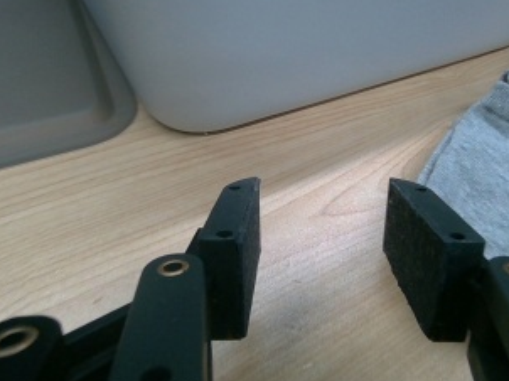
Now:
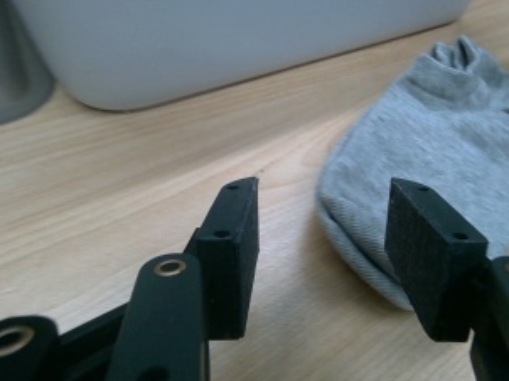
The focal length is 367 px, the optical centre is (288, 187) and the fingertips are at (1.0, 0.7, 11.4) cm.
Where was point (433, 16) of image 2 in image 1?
[494, 40]
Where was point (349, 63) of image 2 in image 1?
[414, 87]
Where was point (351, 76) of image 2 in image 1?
[417, 100]
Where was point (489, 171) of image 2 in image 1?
out of view
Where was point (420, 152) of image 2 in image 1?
[501, 181]
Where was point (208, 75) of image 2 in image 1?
[283, 98]
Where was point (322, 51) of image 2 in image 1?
[389, 74]
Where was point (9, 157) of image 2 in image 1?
[102, 177]
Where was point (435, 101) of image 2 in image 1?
out of view
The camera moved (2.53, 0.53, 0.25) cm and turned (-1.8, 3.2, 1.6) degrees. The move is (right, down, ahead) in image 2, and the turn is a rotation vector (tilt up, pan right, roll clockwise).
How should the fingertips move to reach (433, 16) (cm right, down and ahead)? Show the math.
In image 1: (494, 40)
Lens distortion: small
With the camera's turn undone = (494, 40) rotated by (1.8, -3.2, -1.6) degrees = (466, 26)
Parallax in x = 466 - 433 = 33 px
Pixels from centre = 466 - 288 = 178 px
Depth = (focal length * move right - pixels from centre * move ahead) / parallax = (367 * 2.53 - 178 * 0.25) / 33 = (928.51 - 44.5) / 33 = 884.01 / 33 = 26.8 cm
Right of the camera: about 10.7 cm
Down from the camera: about -12.6 cm
From the fingertips = (right, down, depth) - fingertips = (10.7, -12.6, 26.8) - (1.0, 0.7, 11.4) = (9.7, -13.3, 15.4) cm
If I closed now, would that point be between the fingertips? no
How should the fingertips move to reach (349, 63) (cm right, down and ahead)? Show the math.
In image 1: (414, 87)
Lens distortion: small
With the camera's turn undone = (414, 87) rotated by (1.8, -3.2, -1.6) degrees = (390, 73)
Parallax in x = 390 - 349 = 41 px
Pixels from centre = 390 - 288 = 102 px
Depth = (focal length * move right - pixels from centre * move ahead) / parallax = (367 * 2.53 - 102 * 0.25) / 41 = (928.51 - 25.5) / 41 = 903.01 / 41 = 22.0 cm
Right of the camera = (x - centre x) * depth / focal length = (349 - 288) * 22.0 / 367 = 3.7 cm
Down from the camera = (y - centre y) * depth / focal length = (63 - 187) * 22.0 / 367 = -7.4 cm
From the fingertips = (right, down, depth) - fingertips = (3.7, -7.4, 22.0) - (1.0, 0.7, 11.4) = (2.7, -8.1, 10.6) cm
If I closed now, would that point be between the fingertips? no
